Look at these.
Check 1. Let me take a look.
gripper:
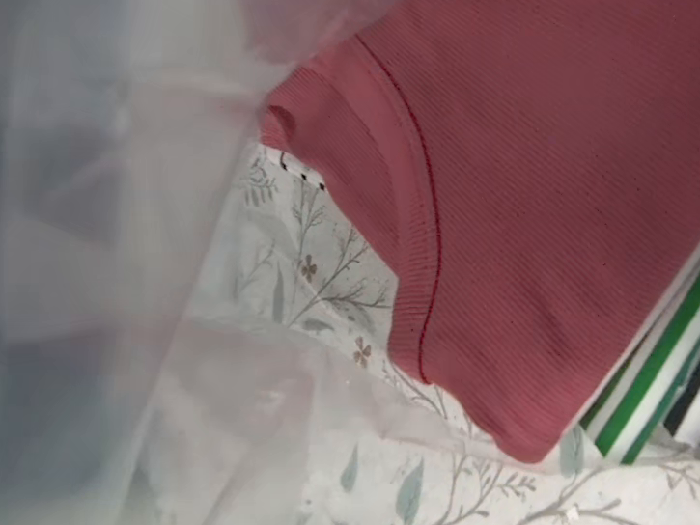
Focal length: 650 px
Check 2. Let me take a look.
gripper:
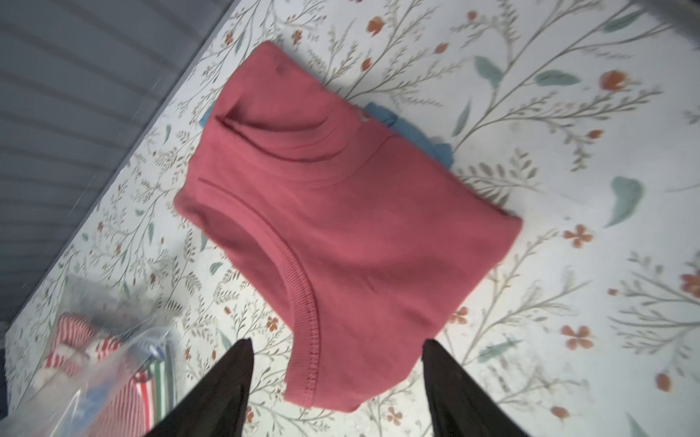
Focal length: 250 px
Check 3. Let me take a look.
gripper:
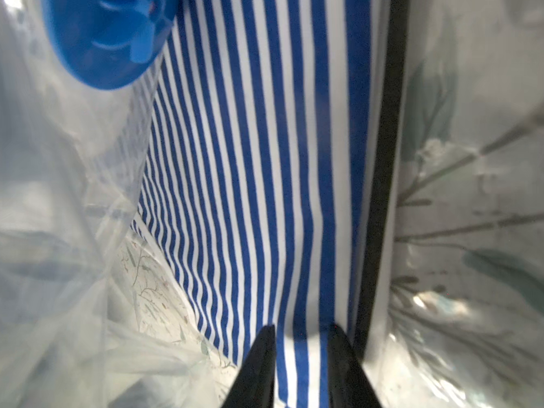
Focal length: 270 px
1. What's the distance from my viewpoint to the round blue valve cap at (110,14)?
7.6 cm
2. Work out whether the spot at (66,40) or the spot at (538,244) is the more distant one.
the spot at (66,40)
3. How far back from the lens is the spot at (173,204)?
17.1 cm
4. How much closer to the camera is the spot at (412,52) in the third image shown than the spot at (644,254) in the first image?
9.8 cm
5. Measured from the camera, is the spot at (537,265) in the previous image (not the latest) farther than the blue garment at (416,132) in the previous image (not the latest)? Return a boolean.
false
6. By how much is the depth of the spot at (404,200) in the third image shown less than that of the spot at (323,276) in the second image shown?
11.5 cm
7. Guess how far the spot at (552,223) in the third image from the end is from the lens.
17.9 cm
